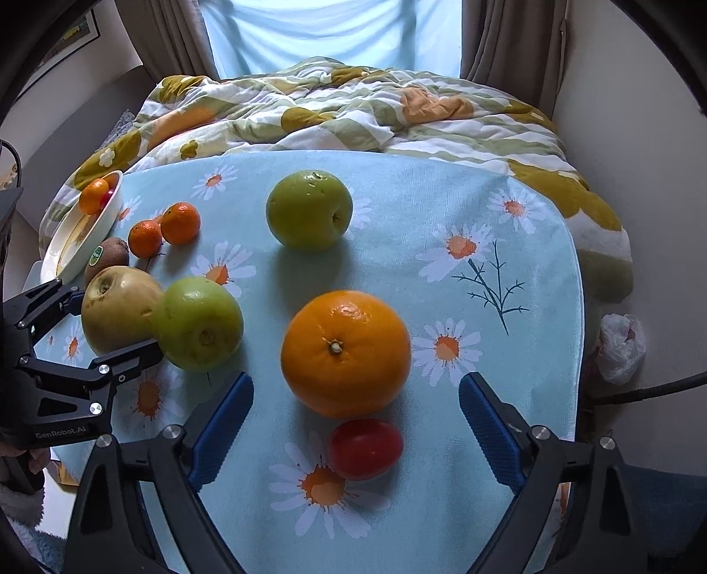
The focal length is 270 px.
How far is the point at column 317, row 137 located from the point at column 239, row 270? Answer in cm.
39.3 cm
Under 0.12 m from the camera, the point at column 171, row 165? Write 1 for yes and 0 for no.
0
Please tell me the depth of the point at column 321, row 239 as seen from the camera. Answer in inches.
6.1 in
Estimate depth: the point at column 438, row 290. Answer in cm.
16.3 cm
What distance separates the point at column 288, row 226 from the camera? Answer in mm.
150 mm
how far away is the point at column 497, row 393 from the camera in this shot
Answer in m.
0.131 m
